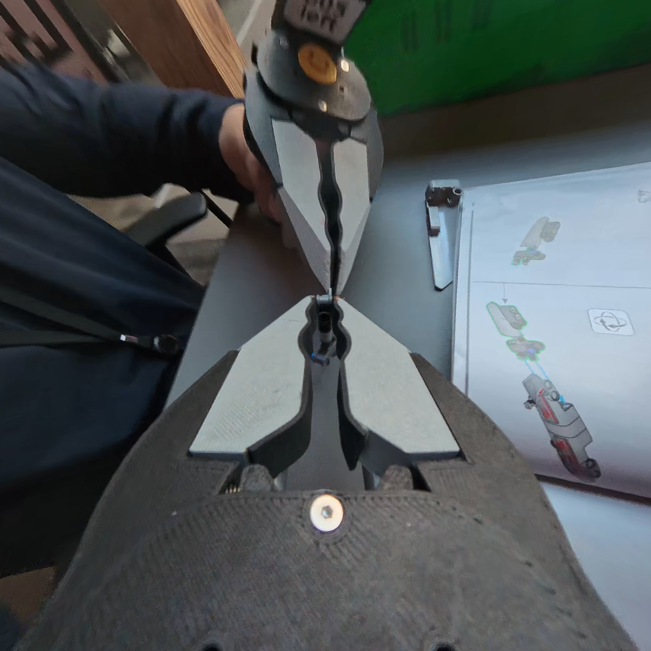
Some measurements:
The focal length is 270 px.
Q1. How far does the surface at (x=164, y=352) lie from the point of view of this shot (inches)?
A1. 12.9 inches

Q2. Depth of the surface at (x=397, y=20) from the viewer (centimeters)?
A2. 19.8 centimeters

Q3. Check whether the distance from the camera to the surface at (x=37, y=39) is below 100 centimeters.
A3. yes

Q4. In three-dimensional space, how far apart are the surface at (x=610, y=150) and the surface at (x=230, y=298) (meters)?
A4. 0.311 meters

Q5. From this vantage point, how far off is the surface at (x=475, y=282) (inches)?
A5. 6.9 inches

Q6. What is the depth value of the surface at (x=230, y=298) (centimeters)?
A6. 26.9 centimeters

